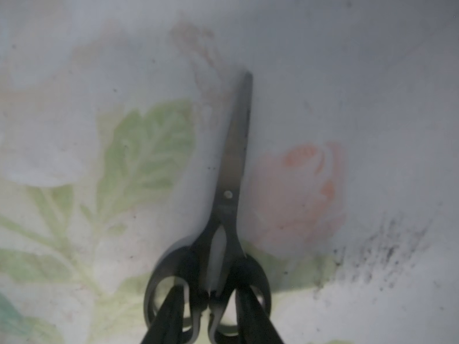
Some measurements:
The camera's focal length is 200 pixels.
If the end effector should aim straight at the scissors near 183,264, what in-plane move is needed? I need it in cm. Count right and down as positive.
Answer: (-0.9, -2.0)
Range to the scissors near 183,264? I need it in cm.
Answer: 8.3
